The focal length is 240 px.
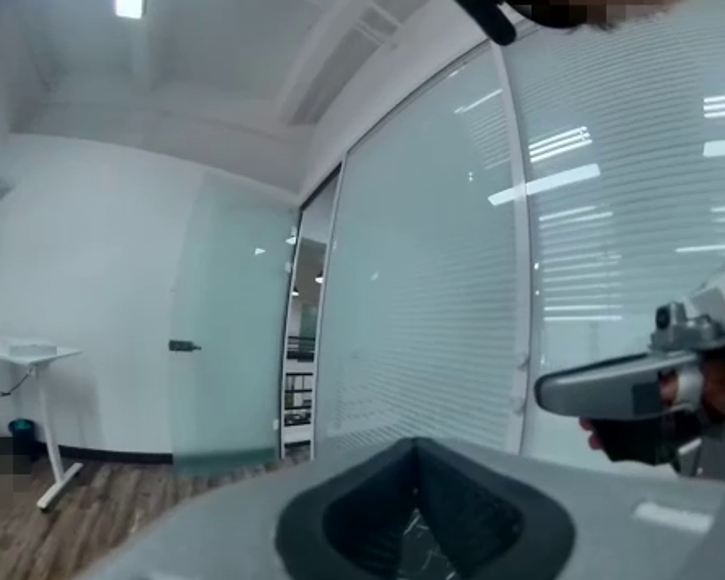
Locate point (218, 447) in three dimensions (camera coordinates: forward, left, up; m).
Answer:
(1.585, 1.163, -1.174)

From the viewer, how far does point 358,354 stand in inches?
38.30

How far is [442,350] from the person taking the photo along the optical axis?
63.0cm

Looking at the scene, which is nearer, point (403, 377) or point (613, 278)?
point (613, 278)

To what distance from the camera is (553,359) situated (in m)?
0.384

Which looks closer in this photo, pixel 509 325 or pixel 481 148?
pixel 509 325

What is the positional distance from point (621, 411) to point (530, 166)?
0.621m

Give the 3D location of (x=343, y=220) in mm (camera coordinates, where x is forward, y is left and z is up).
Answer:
(1294, 102, 368)

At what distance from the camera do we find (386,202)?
3.269ft

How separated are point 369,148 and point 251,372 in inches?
69.10

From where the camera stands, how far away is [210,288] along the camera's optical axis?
1.746 m

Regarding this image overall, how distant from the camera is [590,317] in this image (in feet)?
1.121

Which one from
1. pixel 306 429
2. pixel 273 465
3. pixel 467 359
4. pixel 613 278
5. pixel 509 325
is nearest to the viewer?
pixel 613 278

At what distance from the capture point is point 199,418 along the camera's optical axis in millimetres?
1555

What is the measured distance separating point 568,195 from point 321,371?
122.9 cm

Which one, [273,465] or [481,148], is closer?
[481,148]

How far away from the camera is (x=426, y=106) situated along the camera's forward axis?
35.34 inches

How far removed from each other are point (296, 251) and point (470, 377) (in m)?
1.885

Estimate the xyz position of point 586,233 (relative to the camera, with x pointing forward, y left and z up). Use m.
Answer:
(0.372, -0.441, 0.130)

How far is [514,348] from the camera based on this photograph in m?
0.458

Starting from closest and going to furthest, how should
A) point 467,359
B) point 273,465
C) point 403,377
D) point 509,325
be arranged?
point 509,325 < point 467,359 < point 403,377 < point 273,465

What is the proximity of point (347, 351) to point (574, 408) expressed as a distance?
990 millimetres

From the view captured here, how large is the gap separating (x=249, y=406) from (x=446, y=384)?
176.0 cm
